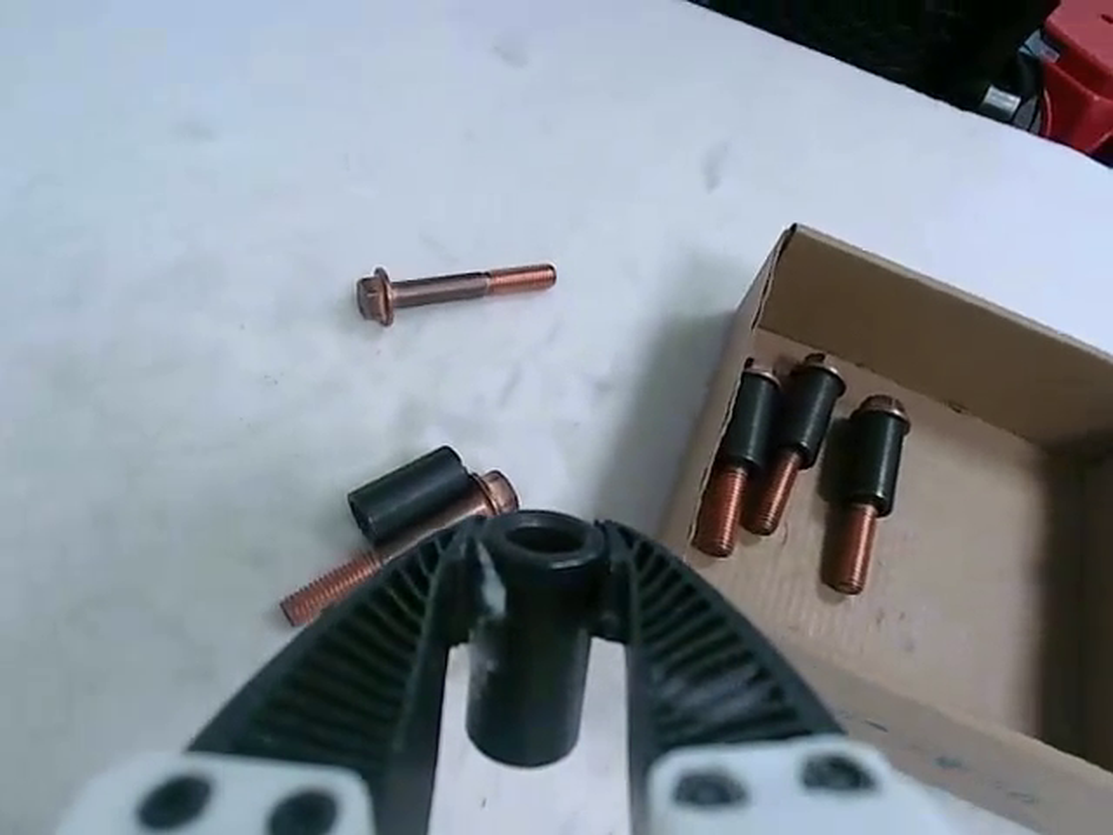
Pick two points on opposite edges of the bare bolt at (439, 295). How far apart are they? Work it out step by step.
True size ≈ 6.1 cm
Edges: (357, 298), (522, 293)
Size in pixels = sqrt((522 - 357)^2 + (298 - 293)^2) = 165 px
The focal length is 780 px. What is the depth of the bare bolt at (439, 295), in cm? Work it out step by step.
Distance from the camera = focal length * true size / size in pixels = 780 * 6.1 / 165 = 28.8 cm
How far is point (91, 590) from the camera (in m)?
0.218
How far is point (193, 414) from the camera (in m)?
0.250
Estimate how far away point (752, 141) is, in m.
0.368
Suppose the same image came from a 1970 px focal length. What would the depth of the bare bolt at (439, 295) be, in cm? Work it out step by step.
Distance from the camera = focal length * true size / size in pixels = 1970 * 6.1 / 165 = 72.8 cm
